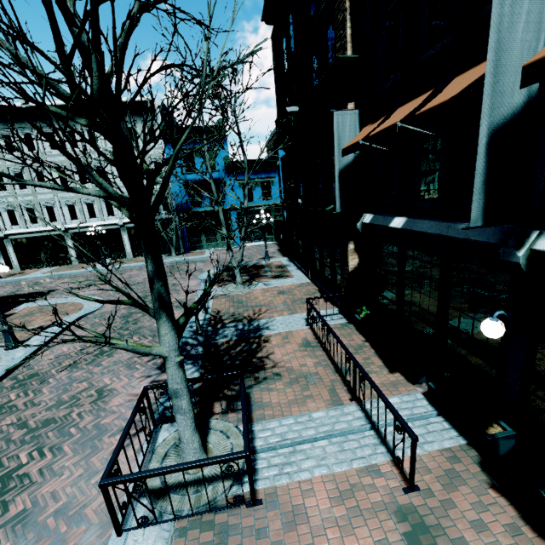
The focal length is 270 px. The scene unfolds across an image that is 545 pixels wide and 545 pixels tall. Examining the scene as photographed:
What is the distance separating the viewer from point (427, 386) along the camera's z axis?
6.52m

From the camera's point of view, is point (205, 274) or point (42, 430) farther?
point (205, 274)

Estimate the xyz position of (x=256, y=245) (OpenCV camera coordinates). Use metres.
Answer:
(-1.61, -2.75, 27.89)

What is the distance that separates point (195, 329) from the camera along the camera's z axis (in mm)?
10297

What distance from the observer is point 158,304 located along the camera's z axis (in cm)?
424

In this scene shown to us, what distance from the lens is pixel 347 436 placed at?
17.1ft

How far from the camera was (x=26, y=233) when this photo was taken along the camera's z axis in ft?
80.8

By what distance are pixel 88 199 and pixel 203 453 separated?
2708 centimetres

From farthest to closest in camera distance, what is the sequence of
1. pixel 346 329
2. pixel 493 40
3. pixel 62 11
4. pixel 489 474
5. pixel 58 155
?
pixel 58 155 → pixel 346 329 → pixel 489 474 → pixel 493 40 → pixel 62 11

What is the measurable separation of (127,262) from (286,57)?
66.3ft

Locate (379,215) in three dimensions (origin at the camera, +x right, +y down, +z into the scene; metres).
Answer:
(3.07, -1.63, 7.82)

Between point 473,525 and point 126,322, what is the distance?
12.3 m

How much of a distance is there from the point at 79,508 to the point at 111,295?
13115 mm

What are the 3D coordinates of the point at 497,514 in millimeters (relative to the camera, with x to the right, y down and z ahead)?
(3164, 3403, 3828)

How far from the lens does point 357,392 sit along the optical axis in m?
6.37

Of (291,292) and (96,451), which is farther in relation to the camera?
(291,292)

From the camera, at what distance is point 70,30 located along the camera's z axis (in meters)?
3.09

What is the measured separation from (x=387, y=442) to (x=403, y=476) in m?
0.62

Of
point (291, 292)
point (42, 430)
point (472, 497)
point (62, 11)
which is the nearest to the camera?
point (62, 11)

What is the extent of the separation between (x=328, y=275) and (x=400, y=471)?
29.2 ft

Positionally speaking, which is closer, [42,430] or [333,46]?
[42,430]

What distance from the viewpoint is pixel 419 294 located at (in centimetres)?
692

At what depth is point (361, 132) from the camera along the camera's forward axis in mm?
7621
